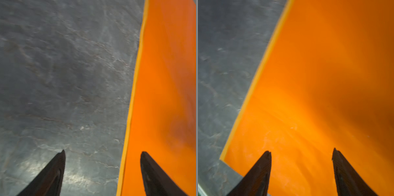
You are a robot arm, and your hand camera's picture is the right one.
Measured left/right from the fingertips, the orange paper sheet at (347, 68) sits 7.4 cm right.
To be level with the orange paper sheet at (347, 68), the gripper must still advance 11.0 cm.
